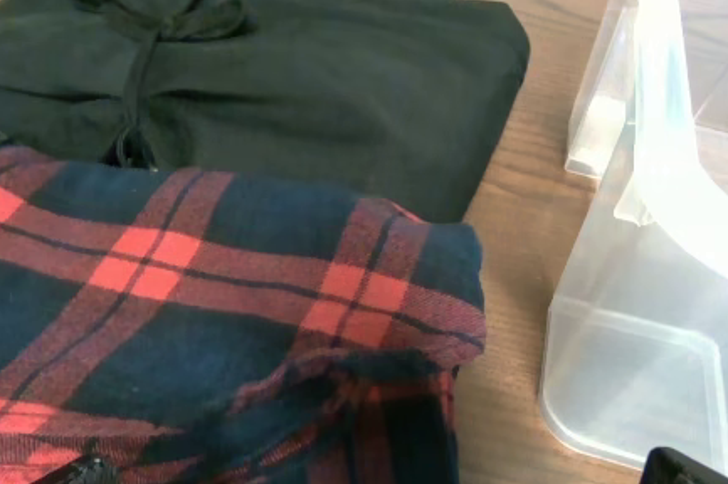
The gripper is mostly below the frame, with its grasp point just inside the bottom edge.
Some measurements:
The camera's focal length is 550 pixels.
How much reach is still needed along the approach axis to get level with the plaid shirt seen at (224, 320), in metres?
Still 0.088m.
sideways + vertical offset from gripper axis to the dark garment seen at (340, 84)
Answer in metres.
Move 0.012m left and 0.044m up.
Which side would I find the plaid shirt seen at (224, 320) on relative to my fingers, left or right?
left
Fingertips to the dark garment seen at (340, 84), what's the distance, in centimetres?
approx 20.9cm
